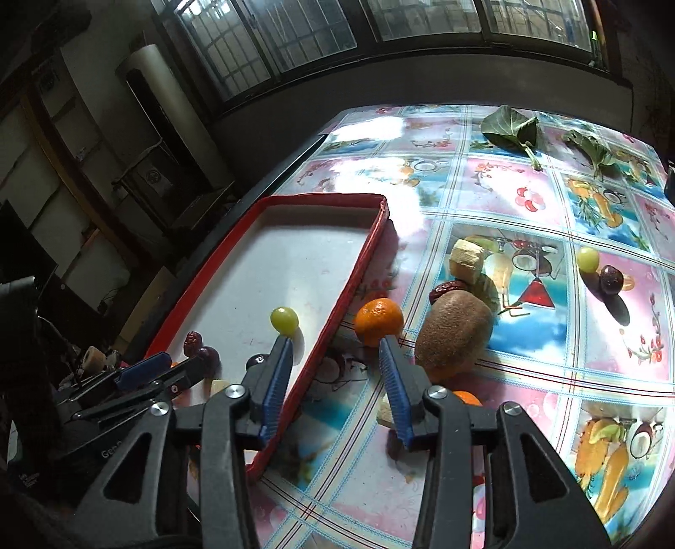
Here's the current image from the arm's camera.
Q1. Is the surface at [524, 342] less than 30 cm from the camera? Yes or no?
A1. yes

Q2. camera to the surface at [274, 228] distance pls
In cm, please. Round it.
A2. about 34 cm

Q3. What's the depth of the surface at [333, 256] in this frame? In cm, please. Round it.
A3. about 27 cm

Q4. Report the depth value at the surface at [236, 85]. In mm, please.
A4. about 1463 mm

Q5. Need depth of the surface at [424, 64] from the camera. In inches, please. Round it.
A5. about 32 in

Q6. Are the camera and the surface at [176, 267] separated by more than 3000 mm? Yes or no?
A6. no

